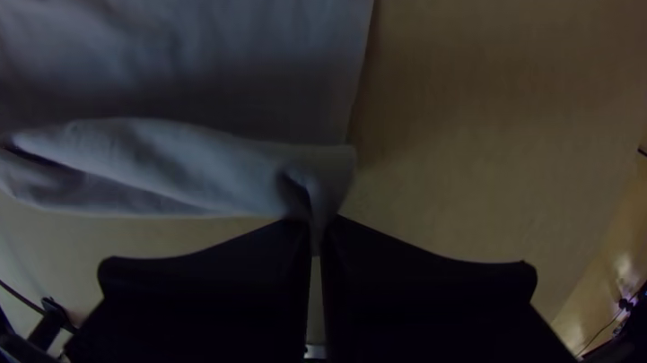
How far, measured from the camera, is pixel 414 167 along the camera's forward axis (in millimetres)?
183

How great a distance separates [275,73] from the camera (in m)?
0.16

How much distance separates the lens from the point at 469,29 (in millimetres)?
150

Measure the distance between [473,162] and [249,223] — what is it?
0.476 feet

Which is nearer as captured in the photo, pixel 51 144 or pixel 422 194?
pixel 51 144

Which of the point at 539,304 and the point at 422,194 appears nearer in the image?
the point at 422,194

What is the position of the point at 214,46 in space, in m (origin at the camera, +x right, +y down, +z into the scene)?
(-0.059, -0.072, 0.148)

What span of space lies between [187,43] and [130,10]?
4.6 centimetres

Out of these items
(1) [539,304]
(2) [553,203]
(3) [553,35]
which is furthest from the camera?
(1) [539,304]

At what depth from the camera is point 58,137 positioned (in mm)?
125

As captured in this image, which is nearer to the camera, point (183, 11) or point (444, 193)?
point (183, 11)

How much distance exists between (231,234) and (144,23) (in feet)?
0.45

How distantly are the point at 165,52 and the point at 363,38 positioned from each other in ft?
0.37

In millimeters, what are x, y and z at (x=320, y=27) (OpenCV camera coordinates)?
(-1, -80, 147)

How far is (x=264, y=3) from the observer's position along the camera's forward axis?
0.460ft

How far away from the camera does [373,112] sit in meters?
0.17

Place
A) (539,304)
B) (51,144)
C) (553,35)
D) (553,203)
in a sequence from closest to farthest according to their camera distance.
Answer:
(51,144), (553,35), (553,203), (539,304)

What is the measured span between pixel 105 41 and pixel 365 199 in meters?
0.19

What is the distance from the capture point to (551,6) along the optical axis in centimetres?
14.2

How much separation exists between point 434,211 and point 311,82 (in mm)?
117

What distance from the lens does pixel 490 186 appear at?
193 mm

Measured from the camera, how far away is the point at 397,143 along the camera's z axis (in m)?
0.18

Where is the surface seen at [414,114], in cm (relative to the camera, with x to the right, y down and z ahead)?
(5.3, -3.8, 17.0)
